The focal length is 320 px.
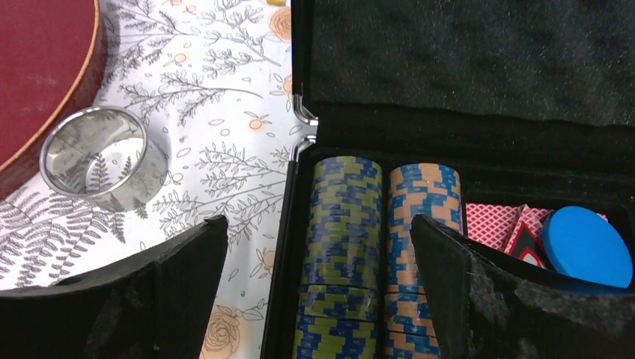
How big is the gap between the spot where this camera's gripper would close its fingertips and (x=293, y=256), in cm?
3.1

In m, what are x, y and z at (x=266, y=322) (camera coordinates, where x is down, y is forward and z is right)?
(0.067, 0.154, -0.026)

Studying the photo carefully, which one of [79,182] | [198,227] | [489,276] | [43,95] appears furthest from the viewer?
[43,95]

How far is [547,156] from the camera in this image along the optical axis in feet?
0.604

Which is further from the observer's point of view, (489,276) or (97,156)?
(97,156)

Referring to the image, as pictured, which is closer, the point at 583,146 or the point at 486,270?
the point at 486,270

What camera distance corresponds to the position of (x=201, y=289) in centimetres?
11.8

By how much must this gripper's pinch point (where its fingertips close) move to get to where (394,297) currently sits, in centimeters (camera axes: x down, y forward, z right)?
(3.6, 0.6, 3.6)

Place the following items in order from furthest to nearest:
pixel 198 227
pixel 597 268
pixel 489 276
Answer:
pixel 597 268 > pixel 198 227 > pixel 489 276

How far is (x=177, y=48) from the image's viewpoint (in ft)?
0.854

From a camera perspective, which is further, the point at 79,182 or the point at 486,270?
the point at 79,182

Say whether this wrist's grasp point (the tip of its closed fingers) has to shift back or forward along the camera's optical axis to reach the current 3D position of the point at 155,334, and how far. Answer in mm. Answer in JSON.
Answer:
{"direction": "back", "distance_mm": 63}

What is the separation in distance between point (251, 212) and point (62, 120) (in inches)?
5.47

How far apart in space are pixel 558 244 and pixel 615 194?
5.1 centimetres

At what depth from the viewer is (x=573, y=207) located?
0.626ft

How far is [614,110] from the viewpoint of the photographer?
0.177m

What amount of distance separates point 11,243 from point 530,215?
31.8cm

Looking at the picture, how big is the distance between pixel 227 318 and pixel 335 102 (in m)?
0.138

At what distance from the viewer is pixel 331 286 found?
149 mm

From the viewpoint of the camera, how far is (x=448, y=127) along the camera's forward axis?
0.609ft

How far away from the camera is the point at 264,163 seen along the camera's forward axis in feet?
0.731

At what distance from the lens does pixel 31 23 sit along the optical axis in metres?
0.264

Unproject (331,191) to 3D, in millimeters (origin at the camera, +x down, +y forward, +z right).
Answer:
(4, 168, 6)

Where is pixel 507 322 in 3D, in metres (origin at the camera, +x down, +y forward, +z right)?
(0.032, 0.073, 0.042)

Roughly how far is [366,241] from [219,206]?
0.338ft

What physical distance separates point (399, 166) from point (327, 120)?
4.8 cm

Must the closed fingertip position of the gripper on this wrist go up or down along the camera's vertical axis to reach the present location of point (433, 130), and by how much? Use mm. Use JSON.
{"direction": "up", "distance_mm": 49}
